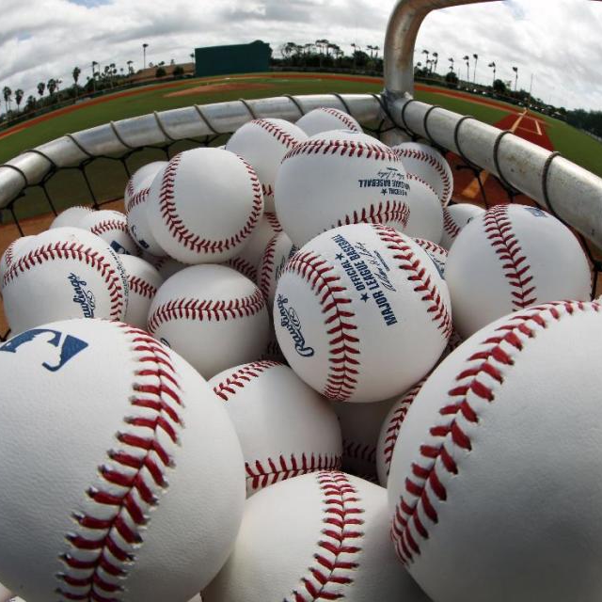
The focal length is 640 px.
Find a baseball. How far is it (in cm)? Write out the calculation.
Location: (362, 312)
Opposite edges: (360, 224), (362, 401)
Size in pixels = sqrt((362 - 360)**2 + (401 - 224)**2) = 177 px
Real size ~ 7.4 cm
Distance = focal length * real size / size in pixels = 640 * 7.4 / 177 = 26.8 cm
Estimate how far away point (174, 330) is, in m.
0.334
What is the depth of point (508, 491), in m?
0.157
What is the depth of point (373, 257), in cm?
26.9
